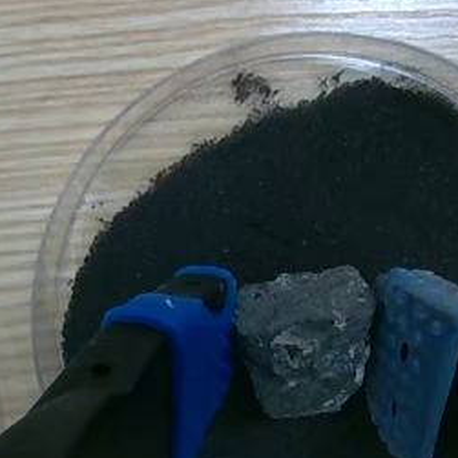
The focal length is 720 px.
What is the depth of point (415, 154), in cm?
12.3
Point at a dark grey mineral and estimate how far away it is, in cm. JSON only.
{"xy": [301, 323], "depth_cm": 12.9}
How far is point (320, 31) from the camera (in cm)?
12.2
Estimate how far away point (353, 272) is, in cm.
13.5
